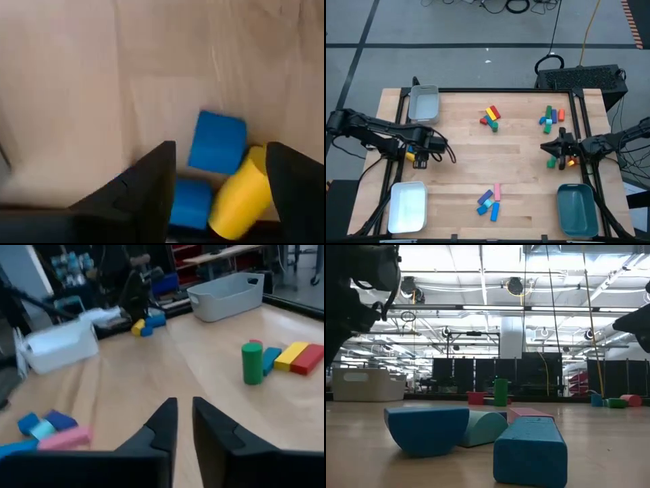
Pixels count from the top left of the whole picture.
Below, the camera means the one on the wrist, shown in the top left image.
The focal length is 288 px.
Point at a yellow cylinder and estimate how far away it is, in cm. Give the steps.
Pixel: (242, 200)
Endpoints: (227, 178), (267, 208)
Apparent size = sqrt((267 - 227)^2 + (208 - 178)^2) = 50 px
Physical size ≈ 3.1 cm
Depth = focal length * physical size / apparent size = 288 * 3.1 / 50 = 17.9 cm
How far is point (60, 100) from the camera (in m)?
0.19
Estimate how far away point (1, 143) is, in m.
0.21
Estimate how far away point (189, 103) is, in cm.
17.9
